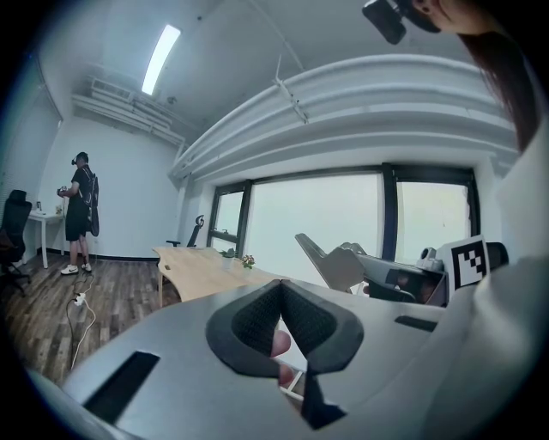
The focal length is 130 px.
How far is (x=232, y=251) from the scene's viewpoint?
1085 mm

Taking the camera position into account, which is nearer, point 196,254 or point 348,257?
point 348,257

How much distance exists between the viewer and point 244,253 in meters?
1.78

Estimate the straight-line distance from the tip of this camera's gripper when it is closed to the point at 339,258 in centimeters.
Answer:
10.9

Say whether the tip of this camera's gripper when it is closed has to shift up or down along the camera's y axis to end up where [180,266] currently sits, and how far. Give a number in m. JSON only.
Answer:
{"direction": "down", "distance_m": 0.315}

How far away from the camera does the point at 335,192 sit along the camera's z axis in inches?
48.56

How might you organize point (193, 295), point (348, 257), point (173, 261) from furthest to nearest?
point (173, 261), point (193, 295), point (348, 257)

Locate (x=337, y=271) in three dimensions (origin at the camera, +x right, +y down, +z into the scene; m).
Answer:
(0.092, 0.079, 0.177)

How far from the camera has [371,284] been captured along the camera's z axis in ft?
0.49

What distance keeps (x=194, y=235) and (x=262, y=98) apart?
1.93 meters

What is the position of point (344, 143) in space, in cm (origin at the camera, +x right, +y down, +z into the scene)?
(54.5, -60.7, 88.4)

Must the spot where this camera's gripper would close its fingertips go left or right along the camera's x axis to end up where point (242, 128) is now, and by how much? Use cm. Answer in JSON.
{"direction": "left", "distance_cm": 34.1}

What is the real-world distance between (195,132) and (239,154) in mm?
1992

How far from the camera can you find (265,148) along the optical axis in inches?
53.36

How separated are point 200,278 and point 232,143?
4.367 feet

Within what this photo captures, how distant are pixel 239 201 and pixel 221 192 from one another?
518mm

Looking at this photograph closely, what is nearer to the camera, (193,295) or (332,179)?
(193,295)

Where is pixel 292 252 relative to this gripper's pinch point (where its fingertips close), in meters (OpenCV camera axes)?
(0.177, 0.320, 1.299)

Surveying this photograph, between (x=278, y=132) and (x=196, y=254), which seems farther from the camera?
(x=196, y=254)

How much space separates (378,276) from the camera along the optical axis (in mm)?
135

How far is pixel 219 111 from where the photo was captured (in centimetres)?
193.1

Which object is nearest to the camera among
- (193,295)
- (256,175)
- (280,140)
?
(193,295)

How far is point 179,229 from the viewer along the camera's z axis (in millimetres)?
2357

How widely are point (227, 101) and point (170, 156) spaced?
1.83 m

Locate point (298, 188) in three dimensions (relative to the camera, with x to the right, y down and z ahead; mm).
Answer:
(263, -352, 1476)

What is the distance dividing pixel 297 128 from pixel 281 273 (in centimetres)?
152.0

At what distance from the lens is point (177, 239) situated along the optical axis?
7.463 ft
